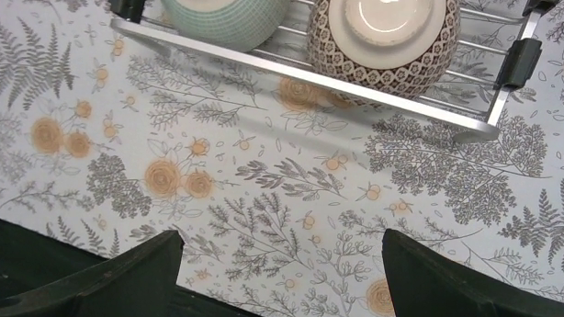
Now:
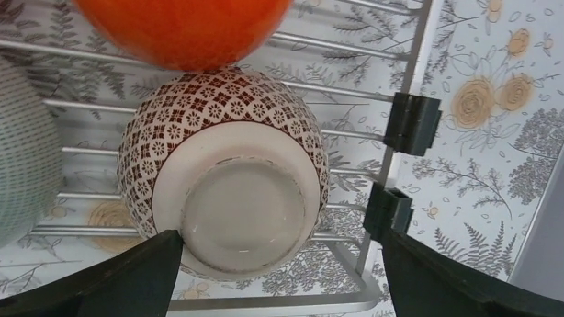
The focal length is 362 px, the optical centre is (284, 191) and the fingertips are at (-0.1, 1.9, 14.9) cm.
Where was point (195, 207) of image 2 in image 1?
out of view
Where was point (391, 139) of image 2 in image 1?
[530, 5]
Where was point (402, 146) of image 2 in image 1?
out of view
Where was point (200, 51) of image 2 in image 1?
out of view
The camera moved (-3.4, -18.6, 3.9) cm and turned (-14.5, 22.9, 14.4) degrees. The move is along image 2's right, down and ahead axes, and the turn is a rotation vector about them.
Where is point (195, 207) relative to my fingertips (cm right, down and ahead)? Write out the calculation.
Match in image 1: out of view, so can't triangulate
Depth ≈ 14.3 cm
Right of the camera = (x - centre x) * depth / focal length = (195 - 284) * 14.3 / 362 = -3.5 cm
Down from the camera = (y - centre y) * depth / focal length = (207 - 191) * 14.3 / 362 = 0.6 cm
From the fingertips = (right, down, depth) - fingertips = (-3.5, 0.6, 14.3) - (-0.1, 1.9, 14.9) = (-3.4, -1.3, -0.6) cm
Between the fingers? maybe
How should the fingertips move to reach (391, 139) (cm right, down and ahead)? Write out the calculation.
Match in image 1: (530, 5)
Lens distortion: small
Without the rotation = (530, 5) rotated by (14.5, -22.9, -14.4) degrees = (320, -131)
Parallax in y = -131 - 139 = -270 px
Pixels from centre = -131 - 191 = -322 px
Depth = (focal length * move down - pixels from centre * move ahead) / parallax = (362 * (-18.6) - (-322) * 3.9) / (-270) = (-6733.2 - (-1255.8)) / (-270) = -5477.4 / (-270) = 20.3 cm
Right of the camera = (x - centre x) * depth / focal length = (391 - 284) * 20.3 / 362 = 6.0 cm
Down from the camera = (y - centre y) * depth / focal length = (139 - 191) * 20.3 / 362 = -2.9 cm
From the fingertips = (right, down, depth) - fingertips = (6.0, -2.9, 20.3) - (-0.1, 1.9, 14.9) = (6.1, -4.8, 5.4) cm
Between the fingers? no
